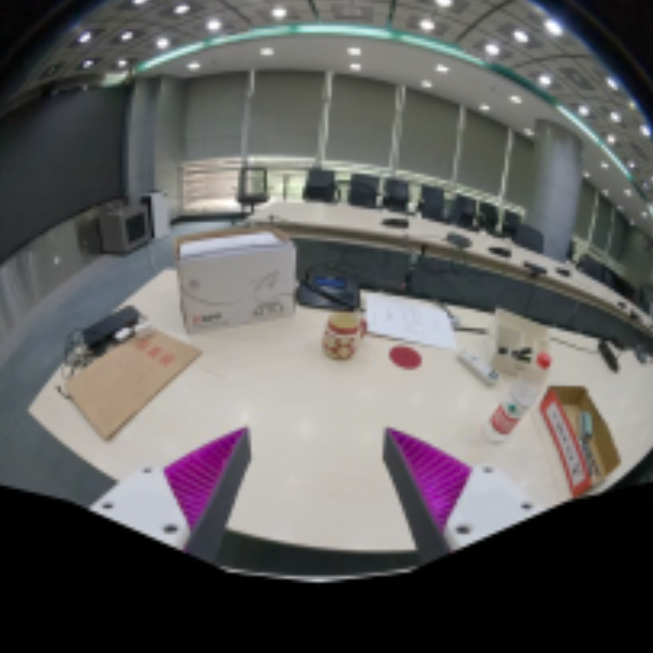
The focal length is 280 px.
Operator: What's the distance to the pale tabletop at (281,403) from the camera position? Use centimeters. Round it. Tell me briefly.
Robot: 56 cm or so.
Operator: The white box at (236,278) is how far from the camera? Use centimeters. Round it. Tell me briefly.
Robot: 68 cm or so.
Operator: In this image, which is closer: the small patterned cup at (345,336) or the spot at pixel (300,162)? Tell me briefly.
Robot: The small patterned cup at (345,336) is closer.
Operator: Camera-to-spot at pixel (104,426) range? Use centimeters. Round it. Tell me briefly.
Robot: It's about 41 cm away.
Operator: between the spot at pixel (127,316) and the spot at pixel (262,181) which is further from camera
Tell me briefly.
Robot: My answer is the spot at pixel (262,181).
